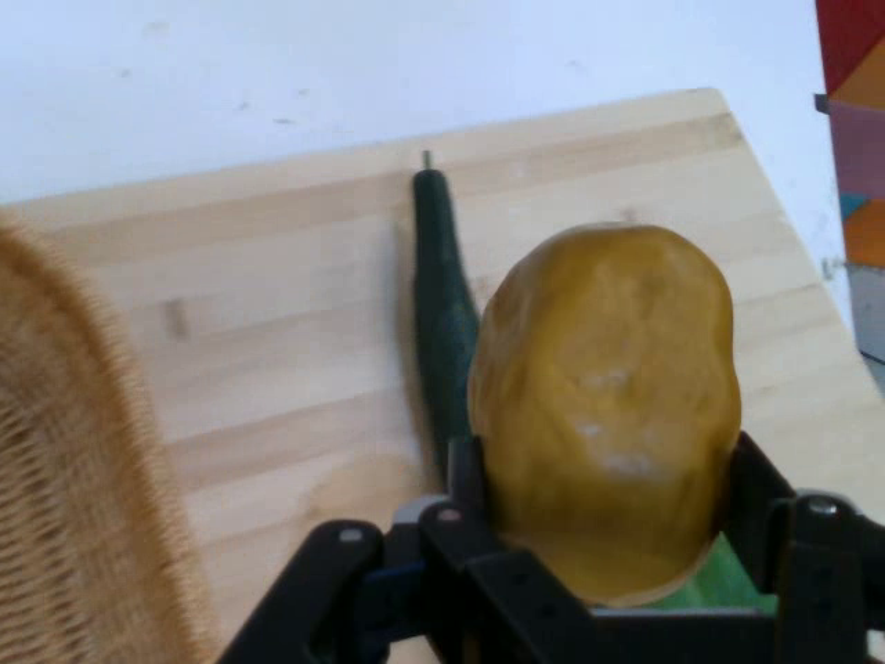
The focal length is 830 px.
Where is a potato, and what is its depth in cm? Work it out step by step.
Position in the image: (607, 407)
Edge pixels: (483, 447), (740, 410)
Apparent span = √((740 − 483)² + (447 − 410)²) = 260 px
Real span ≈ 5.2 cm
Depth = focal length × real span ÷ apparent span = 830 × 5.2 ÷ 260 = 16.6 cm
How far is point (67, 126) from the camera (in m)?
0.443
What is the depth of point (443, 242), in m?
0.404
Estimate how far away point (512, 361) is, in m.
0.166
